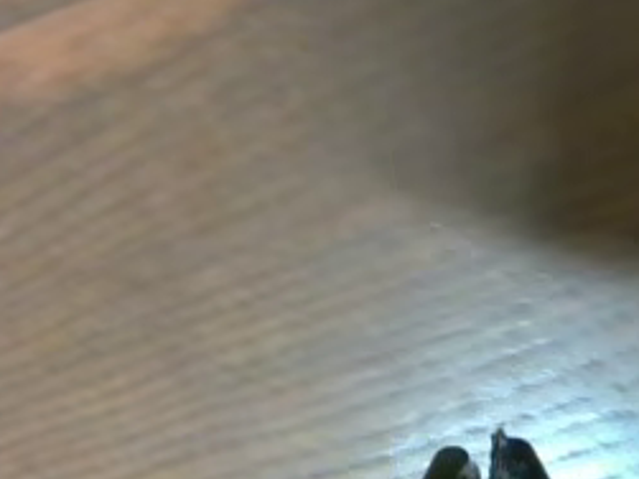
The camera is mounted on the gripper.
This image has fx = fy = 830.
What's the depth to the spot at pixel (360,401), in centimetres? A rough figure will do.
~16 centimetres

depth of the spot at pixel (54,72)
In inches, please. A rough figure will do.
~7 inches

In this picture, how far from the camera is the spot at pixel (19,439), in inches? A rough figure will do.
~8 inches

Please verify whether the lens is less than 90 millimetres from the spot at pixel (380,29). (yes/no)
No

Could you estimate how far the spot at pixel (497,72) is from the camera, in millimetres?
~141 millimetres

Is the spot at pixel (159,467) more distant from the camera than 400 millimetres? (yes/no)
No

